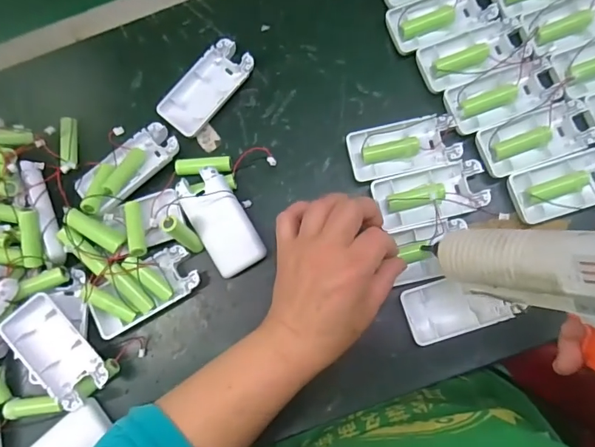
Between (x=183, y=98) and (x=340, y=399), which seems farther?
(x=183, y=98)

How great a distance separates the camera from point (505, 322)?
1.160ft

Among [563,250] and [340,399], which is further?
[340,399]

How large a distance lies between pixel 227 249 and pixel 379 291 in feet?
0.43

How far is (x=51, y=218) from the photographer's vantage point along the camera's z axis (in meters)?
0.37

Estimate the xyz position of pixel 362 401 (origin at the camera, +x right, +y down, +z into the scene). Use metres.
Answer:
(0.054, 0.148, 0.367)

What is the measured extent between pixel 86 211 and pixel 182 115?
12.3 centimetres

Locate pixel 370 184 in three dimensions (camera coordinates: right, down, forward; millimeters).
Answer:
(63, -34, 384)

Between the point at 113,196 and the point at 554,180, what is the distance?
1.231 feet

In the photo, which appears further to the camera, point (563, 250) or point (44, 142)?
point (44, 142)

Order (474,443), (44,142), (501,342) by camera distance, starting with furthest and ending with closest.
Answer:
(44,142) > (501,342) > (474,443)

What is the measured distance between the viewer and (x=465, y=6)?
41.4 cm

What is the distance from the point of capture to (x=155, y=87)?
42.2 centimetres

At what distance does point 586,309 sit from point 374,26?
302mm

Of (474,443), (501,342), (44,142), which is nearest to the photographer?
(474,443)

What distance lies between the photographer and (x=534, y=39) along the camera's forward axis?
396 mm

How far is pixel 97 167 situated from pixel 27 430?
0.24 metres

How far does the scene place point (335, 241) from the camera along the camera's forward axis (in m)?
0.32

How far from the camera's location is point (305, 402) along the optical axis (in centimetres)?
35.6

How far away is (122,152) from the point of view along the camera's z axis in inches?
15.86

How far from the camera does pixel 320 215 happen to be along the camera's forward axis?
325mm

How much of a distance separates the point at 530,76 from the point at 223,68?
28.1 centimetres

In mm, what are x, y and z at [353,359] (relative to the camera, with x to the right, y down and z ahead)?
(46, 113, 366)
